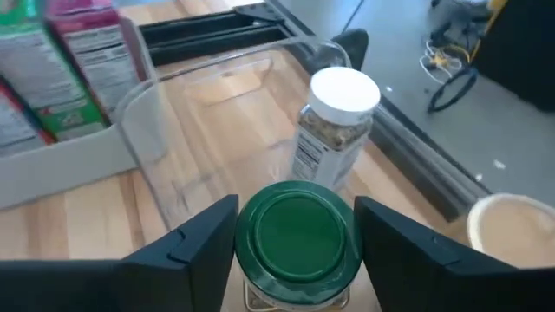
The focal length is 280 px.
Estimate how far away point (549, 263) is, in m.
0.114
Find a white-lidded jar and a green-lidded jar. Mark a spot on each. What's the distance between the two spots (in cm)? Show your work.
White-lidded jar: pixel (334, 126), depth ≈ 17.2 cm
Green-lidded jar: pixel (298, 233), depth ≈ 9.3 cm
Offset in the image plane ≈ 5.3 cm
Depth offset = 17.2 - 9.3 = 7.9 cm
Straight-line distance = √(offset in the image plane² + depth offset²) = √(5.3² + 7.9²) = 9.5 cm
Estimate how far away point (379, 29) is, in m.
2.202
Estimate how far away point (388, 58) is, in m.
1.950
